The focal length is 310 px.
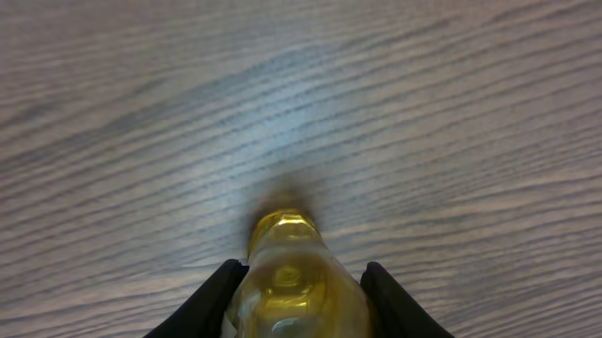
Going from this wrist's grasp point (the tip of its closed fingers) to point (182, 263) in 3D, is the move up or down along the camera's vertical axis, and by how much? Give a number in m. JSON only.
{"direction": "down", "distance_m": 0.026}

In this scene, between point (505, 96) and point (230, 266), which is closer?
point (230, 266)

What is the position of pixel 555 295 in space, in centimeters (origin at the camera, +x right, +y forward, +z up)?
(17.4, 20.7, -8.6)

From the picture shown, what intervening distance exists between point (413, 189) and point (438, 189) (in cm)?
1.7

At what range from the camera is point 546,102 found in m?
0.208

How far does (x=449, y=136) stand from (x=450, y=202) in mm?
44

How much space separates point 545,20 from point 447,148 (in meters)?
0.114

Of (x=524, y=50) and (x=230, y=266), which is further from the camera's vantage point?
(x=524, y=50)

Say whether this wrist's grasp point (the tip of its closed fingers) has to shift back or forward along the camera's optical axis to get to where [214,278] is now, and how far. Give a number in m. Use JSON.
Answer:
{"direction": "back", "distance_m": 0.017}

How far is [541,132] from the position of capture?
20.8 centimetres

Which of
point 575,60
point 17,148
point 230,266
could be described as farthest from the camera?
point 575,60

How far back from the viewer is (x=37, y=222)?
7.40 inches

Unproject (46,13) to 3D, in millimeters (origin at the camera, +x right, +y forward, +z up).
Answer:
(-160, 190, 98)

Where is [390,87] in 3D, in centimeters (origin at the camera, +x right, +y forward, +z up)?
(5.9, 20.2, 5.4)

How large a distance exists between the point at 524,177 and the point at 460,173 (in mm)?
46

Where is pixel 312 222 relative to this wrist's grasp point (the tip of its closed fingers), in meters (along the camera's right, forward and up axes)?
(0.008, 0.101, -0.001)

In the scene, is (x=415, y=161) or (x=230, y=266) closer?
(x=230, y=266)

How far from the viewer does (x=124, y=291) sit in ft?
0.626

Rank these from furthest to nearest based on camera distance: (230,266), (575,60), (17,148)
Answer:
(575,60) > (17,148) > (230,266)

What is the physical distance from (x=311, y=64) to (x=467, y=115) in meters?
0.110

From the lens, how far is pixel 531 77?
208 millimetres

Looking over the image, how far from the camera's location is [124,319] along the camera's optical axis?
0.190 meters

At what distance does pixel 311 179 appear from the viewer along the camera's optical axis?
19.8 centimetres

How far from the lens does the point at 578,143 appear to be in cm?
20.9

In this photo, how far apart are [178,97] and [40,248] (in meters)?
0.127

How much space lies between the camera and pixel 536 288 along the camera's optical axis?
207mm

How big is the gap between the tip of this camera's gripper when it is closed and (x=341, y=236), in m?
0.108
